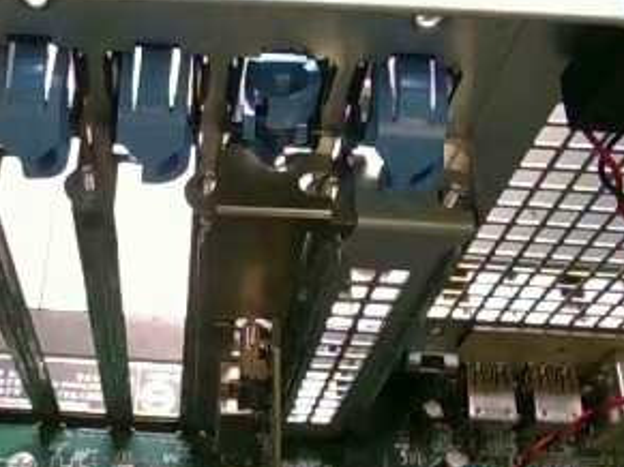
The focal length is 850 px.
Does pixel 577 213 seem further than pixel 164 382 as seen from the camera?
No

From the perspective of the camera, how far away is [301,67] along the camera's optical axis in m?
0.142

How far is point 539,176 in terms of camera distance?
17.2 centimetres

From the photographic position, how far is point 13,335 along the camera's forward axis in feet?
0.585

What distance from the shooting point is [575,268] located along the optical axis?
20.2cm

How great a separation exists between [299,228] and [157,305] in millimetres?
119

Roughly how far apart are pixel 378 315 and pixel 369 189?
0.119 feet

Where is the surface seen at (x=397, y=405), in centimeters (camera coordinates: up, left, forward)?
(-5.0, -2.4, 24.5)

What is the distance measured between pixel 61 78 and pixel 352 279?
0.209 ft

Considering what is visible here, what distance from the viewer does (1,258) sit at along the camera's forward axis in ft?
0.496

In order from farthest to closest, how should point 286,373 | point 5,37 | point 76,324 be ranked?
1. point 76,324
2. point 286,373
3. point 5,37

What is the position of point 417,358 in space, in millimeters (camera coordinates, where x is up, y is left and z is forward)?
(-33, -27, 227)

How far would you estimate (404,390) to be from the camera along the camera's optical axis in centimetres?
24.1

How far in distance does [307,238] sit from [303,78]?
0.089ft

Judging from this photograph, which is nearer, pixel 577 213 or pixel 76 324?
pixel 577 213

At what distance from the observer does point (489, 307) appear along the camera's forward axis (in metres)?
0.216

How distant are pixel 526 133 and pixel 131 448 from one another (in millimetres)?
133

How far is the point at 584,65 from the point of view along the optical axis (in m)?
0.137

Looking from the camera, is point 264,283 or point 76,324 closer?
point 264,283

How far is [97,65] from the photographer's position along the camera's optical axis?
13.7cm

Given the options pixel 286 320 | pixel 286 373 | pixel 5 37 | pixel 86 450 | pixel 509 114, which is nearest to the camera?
pixel 5 37

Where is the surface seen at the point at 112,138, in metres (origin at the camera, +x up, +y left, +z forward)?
(0.016, 0.033, 0.141)

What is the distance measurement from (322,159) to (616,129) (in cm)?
4.5
